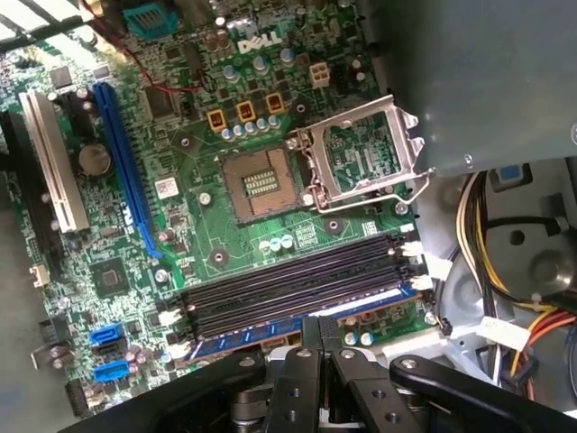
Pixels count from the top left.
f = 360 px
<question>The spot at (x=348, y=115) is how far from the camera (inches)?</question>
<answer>~8.1 inches</answer>
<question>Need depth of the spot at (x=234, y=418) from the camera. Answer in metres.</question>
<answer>~0.102 metres</answer>
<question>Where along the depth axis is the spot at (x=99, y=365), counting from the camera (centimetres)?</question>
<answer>~22.6 centimetres</answer>
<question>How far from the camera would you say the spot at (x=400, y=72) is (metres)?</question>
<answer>~0.204 metres</answer>
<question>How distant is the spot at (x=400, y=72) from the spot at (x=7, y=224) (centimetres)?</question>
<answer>~25.8 centimetres</answer>
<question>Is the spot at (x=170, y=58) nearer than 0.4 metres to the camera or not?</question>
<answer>yes</answer>
